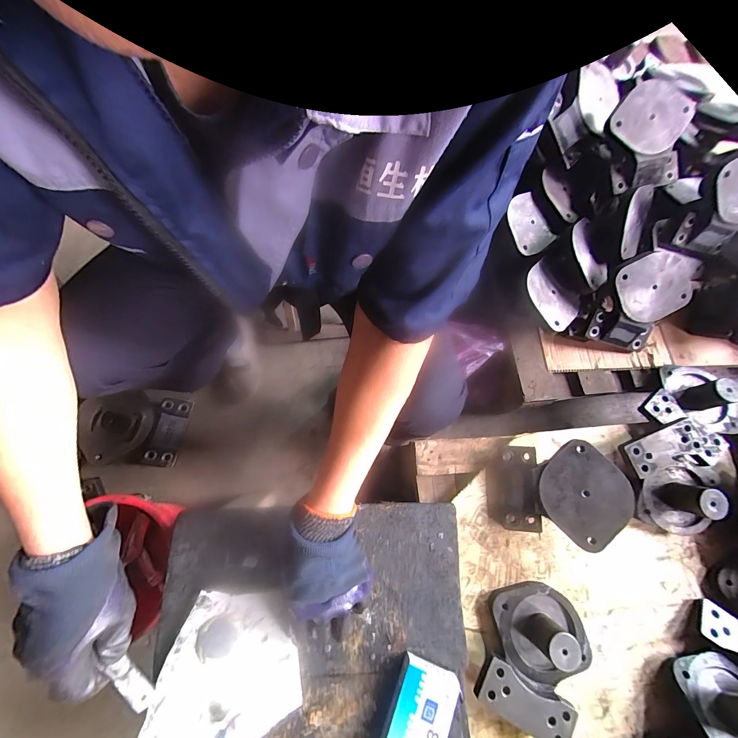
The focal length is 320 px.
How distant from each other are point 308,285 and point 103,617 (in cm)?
33.6

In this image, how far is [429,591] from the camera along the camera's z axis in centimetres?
40.4

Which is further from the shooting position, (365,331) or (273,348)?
(273,348)

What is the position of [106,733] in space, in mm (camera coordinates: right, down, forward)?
(-490, 680, 603)

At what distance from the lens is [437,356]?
0.354m

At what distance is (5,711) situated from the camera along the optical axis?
0.601 m

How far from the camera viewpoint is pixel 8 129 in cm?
15.8

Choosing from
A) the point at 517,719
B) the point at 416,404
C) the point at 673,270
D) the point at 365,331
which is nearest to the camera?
the point at 365,331

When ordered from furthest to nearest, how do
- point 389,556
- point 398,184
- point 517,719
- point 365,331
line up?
point 517,719 → point 389,556 → point 365,331 → point 398,184

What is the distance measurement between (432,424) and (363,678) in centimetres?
30.9

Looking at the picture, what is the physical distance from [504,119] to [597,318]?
61.5 centimetres

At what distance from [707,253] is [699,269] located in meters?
0.037

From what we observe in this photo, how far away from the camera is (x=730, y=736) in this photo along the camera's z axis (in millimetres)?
438

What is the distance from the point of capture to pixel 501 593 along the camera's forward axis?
0.528 metres

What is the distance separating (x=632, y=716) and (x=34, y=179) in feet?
2.991

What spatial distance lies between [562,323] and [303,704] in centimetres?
70.0

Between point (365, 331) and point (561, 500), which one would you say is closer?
point (365, 331)

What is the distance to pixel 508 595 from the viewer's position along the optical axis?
1.717 ft

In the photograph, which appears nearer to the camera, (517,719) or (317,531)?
(317,531)

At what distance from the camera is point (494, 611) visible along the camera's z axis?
1.721 feet

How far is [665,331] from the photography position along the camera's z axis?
2.142 feet

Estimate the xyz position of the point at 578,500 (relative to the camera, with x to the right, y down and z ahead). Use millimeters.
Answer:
(331, 208, 512)

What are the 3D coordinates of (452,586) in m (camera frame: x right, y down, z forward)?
(0.104, 0.273, 0.405)
